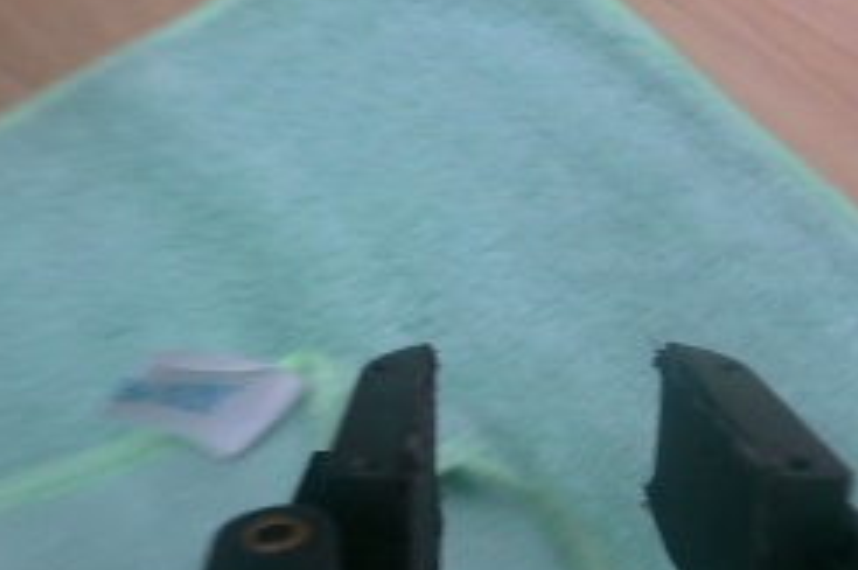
Is the width of the small white tag greater than 3 cm? (Y/N)
=> N
In comparison with the green cloth at (407,155), is the small white tag positioned left or right in the photo?
=> left
In the frame, which way do you look from the small white tag to find the green cloth at (407,155): down or up?
=> up
